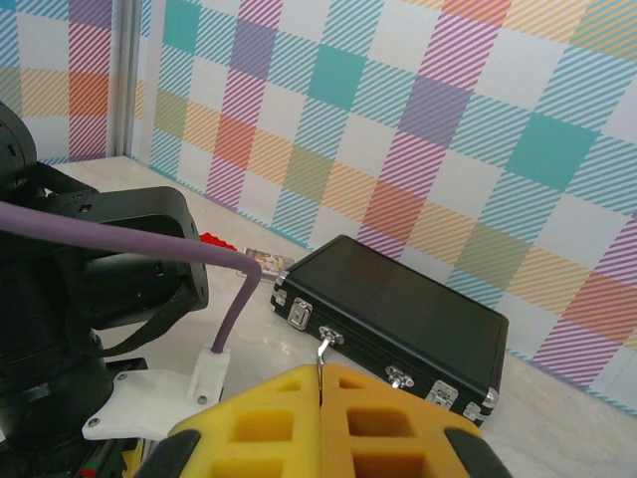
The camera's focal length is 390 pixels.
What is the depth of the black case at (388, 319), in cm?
47.4
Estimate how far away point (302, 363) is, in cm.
48.6
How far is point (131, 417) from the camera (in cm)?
22.1
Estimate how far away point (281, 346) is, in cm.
49.3
